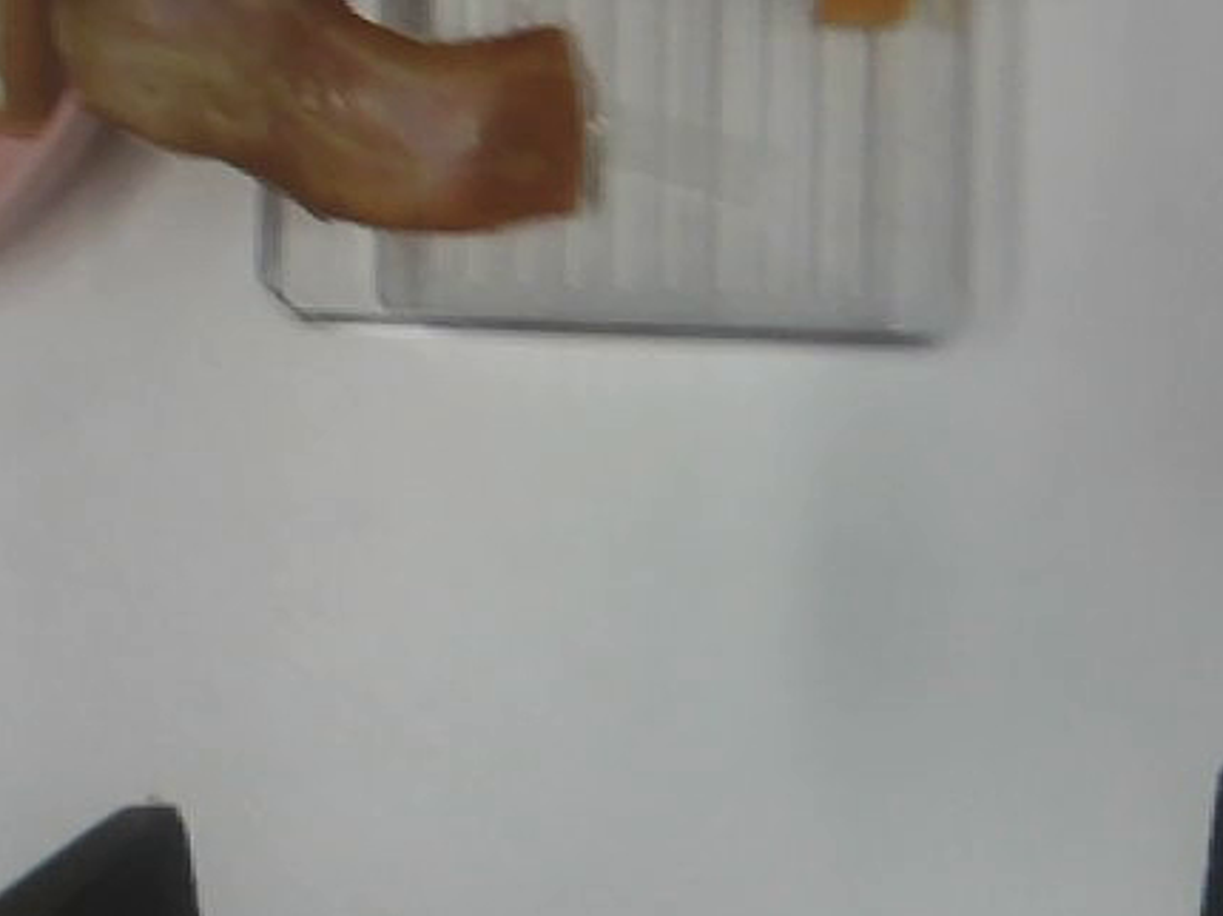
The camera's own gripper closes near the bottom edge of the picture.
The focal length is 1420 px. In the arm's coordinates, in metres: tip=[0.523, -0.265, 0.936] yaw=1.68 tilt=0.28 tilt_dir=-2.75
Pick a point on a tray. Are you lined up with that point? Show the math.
Tray: at (780, 174)
Going straight down, the gripper lands at: (727, 571)
Offset right in the image ≈ 0.010 m
Offset up in the image ≈ 0.086 m
Image right, in the arm's axes = (cos(yaw), sin(yaw)) = (cos(1.68), sin(1.68)) = (-0.109, 0.994)
Image up, in the arm's axes = (-sin(yaw), cos(yaw)) = (-0.994, -0.109)
Move = offset right × image right + offset up × image up = 0.010 × (-0.109, 0.994) + 0.086 × (-0.994, -0.109) = (-0.087, 0.001) m
New position = tip + move = (0.523, -0.265) + (-0.087, 0.001) = (0.436, -0.264) m
Distance to move = √((-0.087)² + 0.001²) = 0.087 m
Lined up (within 0.02 m)? 0.087 ≥ 0.02, so no
